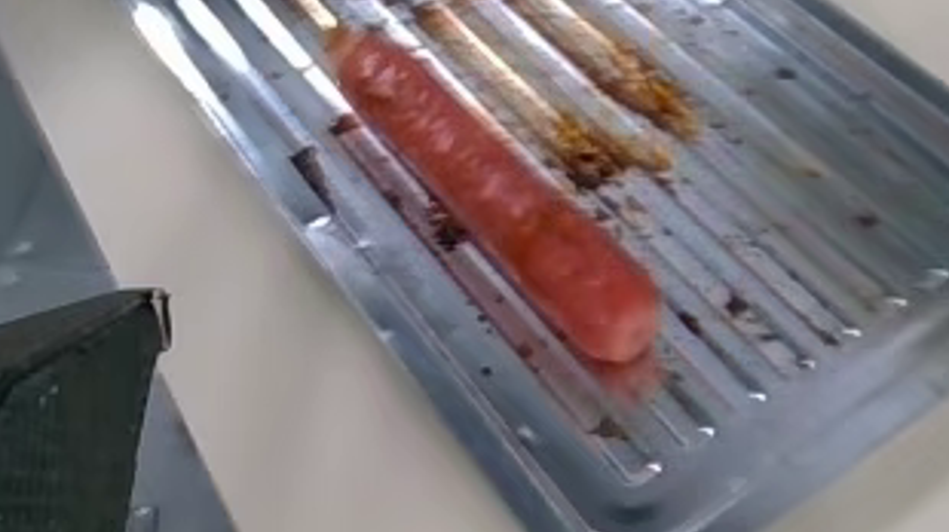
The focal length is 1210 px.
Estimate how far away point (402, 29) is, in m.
0.319
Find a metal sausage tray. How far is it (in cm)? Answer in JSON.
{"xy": [828, 218], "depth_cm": 27.3}
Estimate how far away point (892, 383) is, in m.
0.242
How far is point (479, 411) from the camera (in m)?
0.238
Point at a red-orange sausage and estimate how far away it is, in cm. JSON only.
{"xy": [567, 264], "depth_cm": 24.6}
